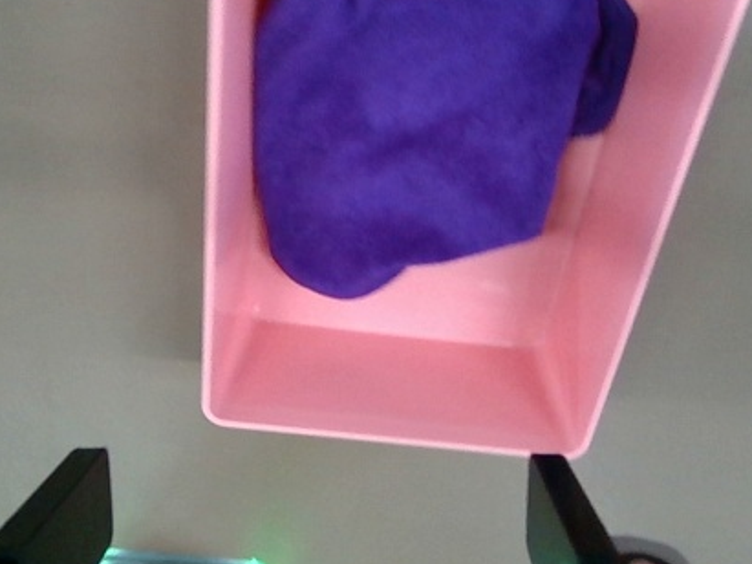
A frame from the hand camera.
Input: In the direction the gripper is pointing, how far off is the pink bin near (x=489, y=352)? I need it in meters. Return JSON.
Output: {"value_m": 0.345}
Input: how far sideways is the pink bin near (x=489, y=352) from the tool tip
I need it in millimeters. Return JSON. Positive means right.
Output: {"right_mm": 98}
